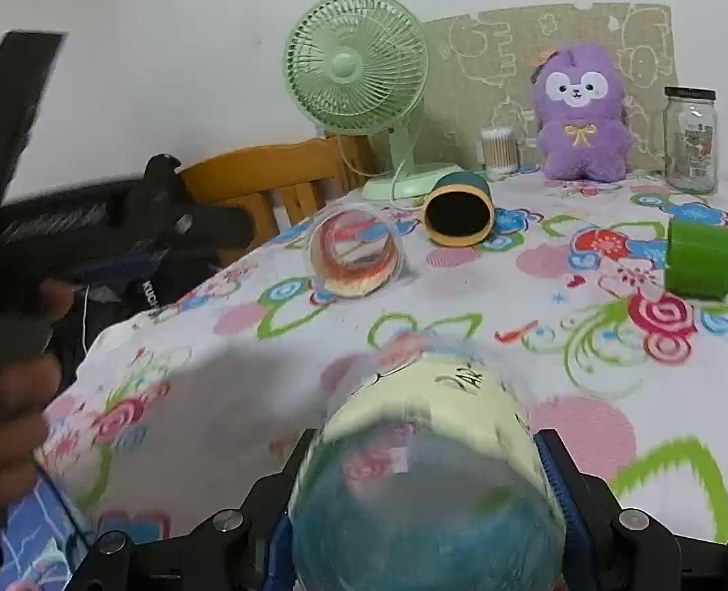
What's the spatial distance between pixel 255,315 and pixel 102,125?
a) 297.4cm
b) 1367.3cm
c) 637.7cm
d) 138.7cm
d

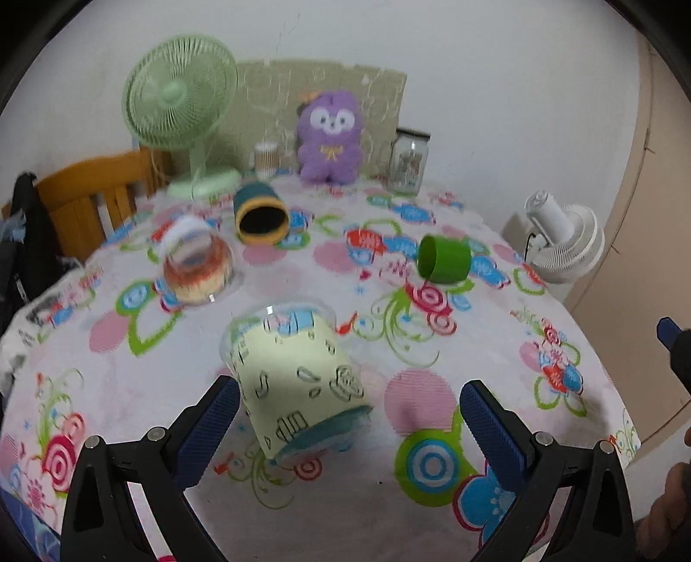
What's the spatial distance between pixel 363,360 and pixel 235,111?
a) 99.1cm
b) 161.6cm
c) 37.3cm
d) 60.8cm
d

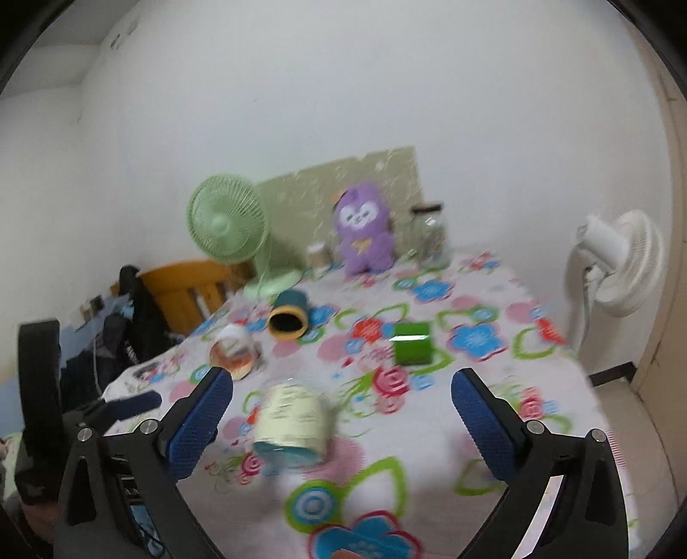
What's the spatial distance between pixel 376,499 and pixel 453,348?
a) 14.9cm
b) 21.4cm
b

